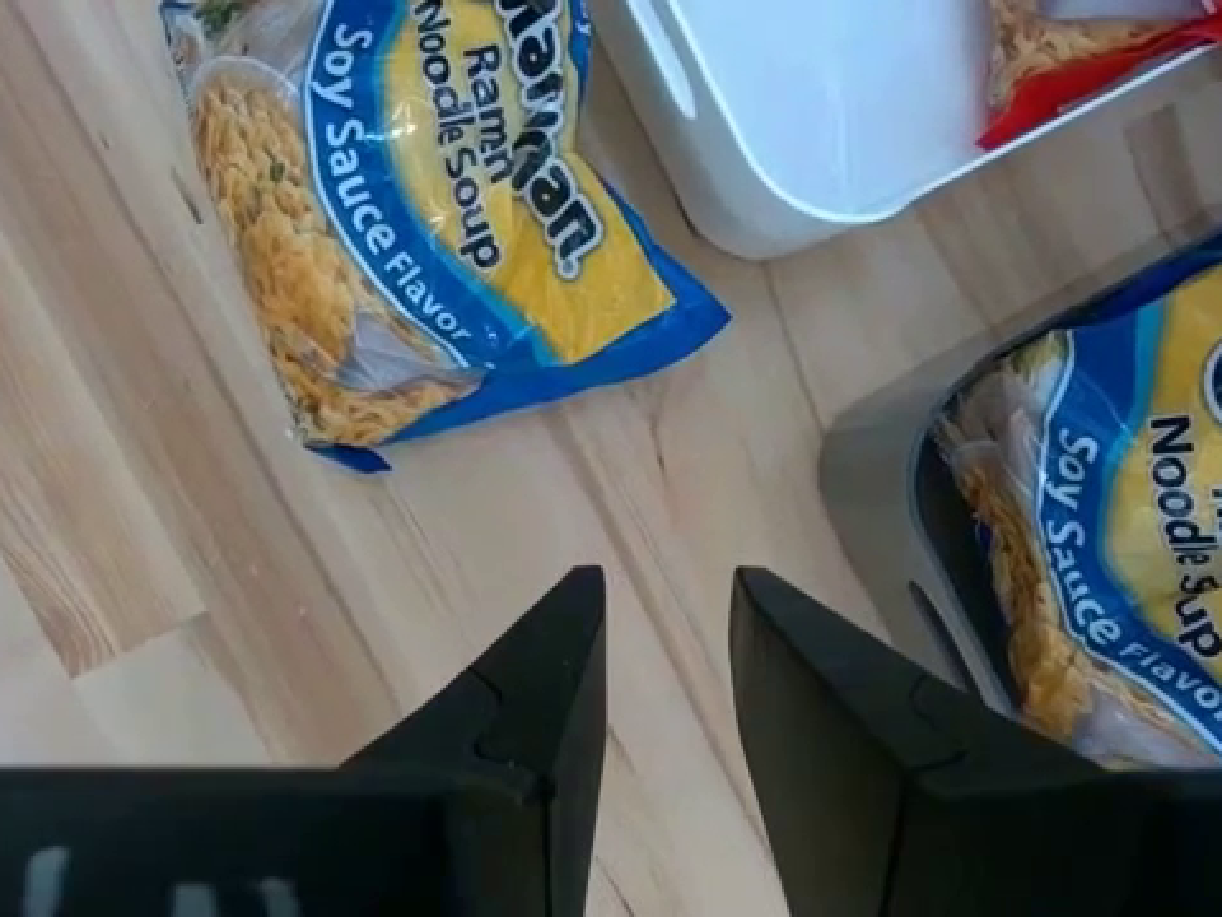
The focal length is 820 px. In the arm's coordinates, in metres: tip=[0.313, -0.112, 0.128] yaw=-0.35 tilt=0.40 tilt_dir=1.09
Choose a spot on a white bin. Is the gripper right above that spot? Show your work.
White bin: pixel (838, 154)
Going straight down, the gripper lands at: (601, 539)
Gap right in the picture ≈ 0.070 m
Gap up in the picture ≈ 0.115 m
Picture right, in the arm's axes = (cos(yaw), sin(yaw)) = (cos(-0.35), sin(-0.35)) = (0.939, -0.343)
Picture up, in the arm's axes = (-sin(yaw), cos(yaw)) = (0.343, 0.939)
Move = gap right * picture right + gap up * picture up = 0.070 * (0.939, -0.343) + 0.115 * (0.343, 0.939) = (0.105, 0.084) m
Target = tip + move = (0.313, -0.112) + (0.105, 0.084) = (0.418, -0.028) m
Length of the move = sqrt(0.105^2 + 0.084^2) = 0.134 m
Lined up (within 0.02 m)? 0.134 >= 0.02, so no
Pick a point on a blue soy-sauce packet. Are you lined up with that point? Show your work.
Blue soy-sauce packet: pixel (406, 230)
Going straight down, the gripper lands at: (601, 539)
Gap right in the picture ≈ -0.049 m
Gap up in the picture ≈ 0.075 m
Picture right, in the arm's axes = (cos(yaw), sin(yaw)) = (cos(-0.35), sin(-0.35)) = (0.939, -0.343)
Picture up, in the arm's axes = (-sin(yaw), cos(yaw)) = (0.343, 0.939)
Move = gap right * picture right + gap up * picture up = -0.049 * (0.939, -0.343) + 0.075 * (0.343, 0.939) = (-0.020, 0.087) m
Target = tip + move = (0.313, -0.112) + (-0.020, 0.087) = (0.293, -0.025) m
Length of the move = sqrt((-0.020)^2 + 0.087^2) = 0.089 m
Lined up (within 0.02 m)? 0.089 >= 0.02, so no
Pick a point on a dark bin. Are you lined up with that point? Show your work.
Dark bin: pixel (887, 510)
Going straight down, the gripper lands at: (601, 539)
Gap right in the picture ≈ 0.061 m
Gap up in the picture ≈ 0.011 m
Picture right, in the arm's axes = (cos(yaw), sin(yaw)) = (cos(-0.35), sin(-0.35)) = (0.939, -0.343)
Picture up, in the arm's axes = (-sin(yaw), cos(yaw)) = (0.343, 0.939)
Move = gap right * picture right + gap up * picture up = 0.061 * (0.939, -0.343) + 0.011 * (0.343, 0.939) = (0.061, -0.011) m
Target = tip + move = (0.313, -0.112) + (0.061, -0.011) = (0.374, -0.123) m
Length of the move = sqrt(0.061^2 + (-0.011)^2) = 0.062 m
Lined up (within 0.02 m)? 0.062 >= 0.02, so no
